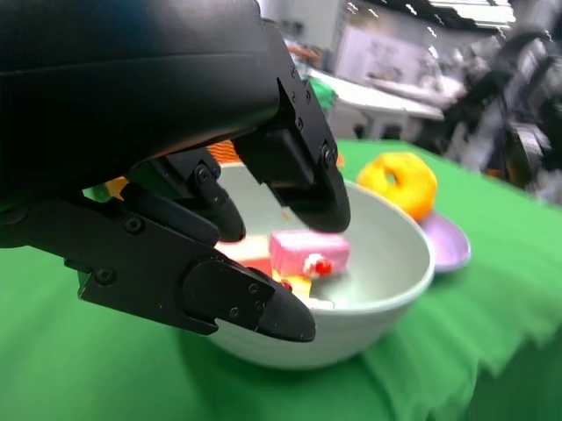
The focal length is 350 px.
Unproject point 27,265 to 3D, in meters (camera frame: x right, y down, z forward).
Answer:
(-0.210, 0.044, 0.276)

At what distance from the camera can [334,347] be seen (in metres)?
0.194

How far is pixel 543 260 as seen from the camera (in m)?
0.468

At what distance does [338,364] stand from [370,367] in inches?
0.96

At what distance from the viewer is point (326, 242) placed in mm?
297

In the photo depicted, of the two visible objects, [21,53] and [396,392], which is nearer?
[21,53]

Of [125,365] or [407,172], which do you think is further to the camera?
[407,172]

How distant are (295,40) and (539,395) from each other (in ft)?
5.052

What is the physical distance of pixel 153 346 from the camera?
23.6cm

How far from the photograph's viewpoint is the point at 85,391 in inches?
7.85

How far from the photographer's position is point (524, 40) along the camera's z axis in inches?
67.34

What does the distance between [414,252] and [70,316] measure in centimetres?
25.3

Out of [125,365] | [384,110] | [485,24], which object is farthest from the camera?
[485,24]

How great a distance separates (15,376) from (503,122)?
9.627 feet

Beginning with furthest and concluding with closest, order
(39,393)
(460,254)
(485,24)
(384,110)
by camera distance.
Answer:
(485,24) → (384,110) → (460,254) → (39,393)

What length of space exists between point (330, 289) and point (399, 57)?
4979 millimetres

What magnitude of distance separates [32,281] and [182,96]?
277mm

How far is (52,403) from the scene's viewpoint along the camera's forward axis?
0.190 metres

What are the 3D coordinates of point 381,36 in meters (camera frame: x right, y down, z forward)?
(1.247, -2.291, 4.492)

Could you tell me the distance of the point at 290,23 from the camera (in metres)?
1.491

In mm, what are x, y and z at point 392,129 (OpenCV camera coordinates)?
(577, -442, 1869)

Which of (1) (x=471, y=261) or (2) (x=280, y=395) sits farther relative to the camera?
(1) (x=471, y=261)

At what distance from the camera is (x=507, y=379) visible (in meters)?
0.271
